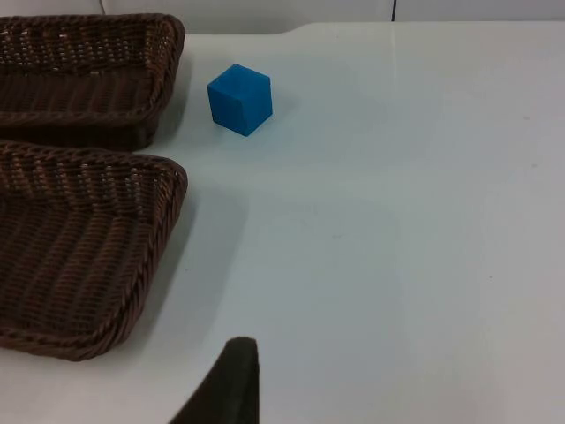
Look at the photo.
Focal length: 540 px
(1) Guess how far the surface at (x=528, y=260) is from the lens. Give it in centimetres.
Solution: Roughly 46.2 cm.
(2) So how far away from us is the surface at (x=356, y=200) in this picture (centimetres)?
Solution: It's about 51.7 cm away.
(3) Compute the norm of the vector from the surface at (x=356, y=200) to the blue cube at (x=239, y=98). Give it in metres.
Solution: I get 0.160 m.
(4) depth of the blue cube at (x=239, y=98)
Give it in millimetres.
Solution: Approximately 552 mm.
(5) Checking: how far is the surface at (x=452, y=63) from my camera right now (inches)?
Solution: Roughly 25.7 in from the viewpoint.
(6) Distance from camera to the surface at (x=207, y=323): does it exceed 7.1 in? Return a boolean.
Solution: True
